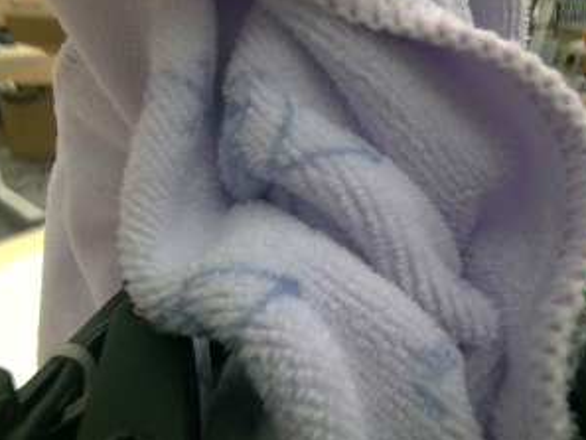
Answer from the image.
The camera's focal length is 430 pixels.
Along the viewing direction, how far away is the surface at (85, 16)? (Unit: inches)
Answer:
Around 3.0 inches.
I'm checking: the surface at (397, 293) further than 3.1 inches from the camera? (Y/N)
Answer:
N
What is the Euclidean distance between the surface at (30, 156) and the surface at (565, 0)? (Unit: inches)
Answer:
Roughly 145.6 inches in a straight line.
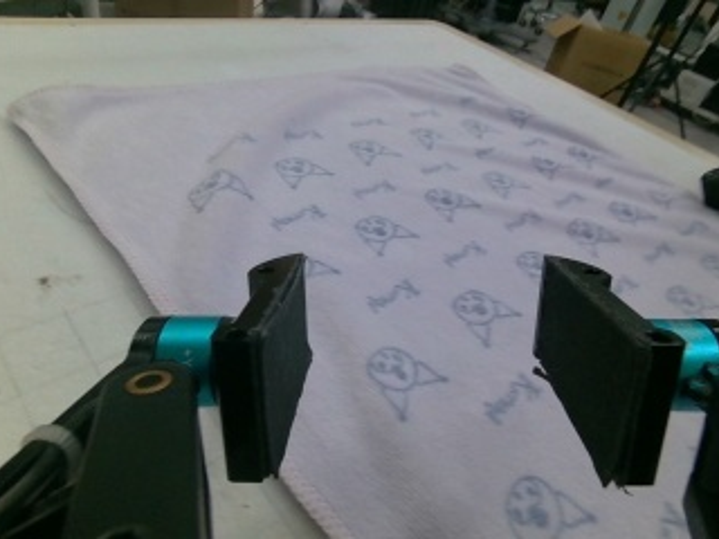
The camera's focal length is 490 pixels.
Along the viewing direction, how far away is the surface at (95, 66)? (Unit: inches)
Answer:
Around 11.8 inches.
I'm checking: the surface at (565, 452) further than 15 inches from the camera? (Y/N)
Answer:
N
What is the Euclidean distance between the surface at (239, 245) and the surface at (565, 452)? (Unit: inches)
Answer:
Roughly 5.6 inches in a straight line.
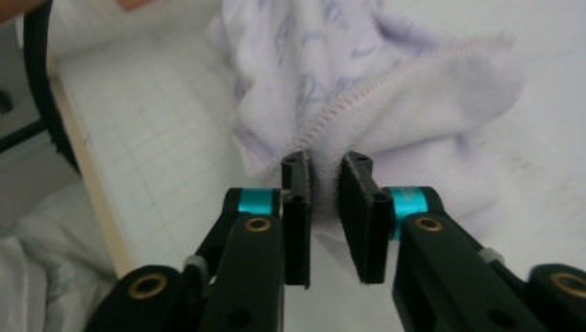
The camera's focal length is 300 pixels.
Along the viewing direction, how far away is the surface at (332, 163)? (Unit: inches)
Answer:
Around 4.7 inches.
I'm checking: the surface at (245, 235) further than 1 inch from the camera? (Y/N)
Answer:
Y
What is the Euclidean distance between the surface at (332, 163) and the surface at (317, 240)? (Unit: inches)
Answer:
Roughly 2.5 inches in a straight line.
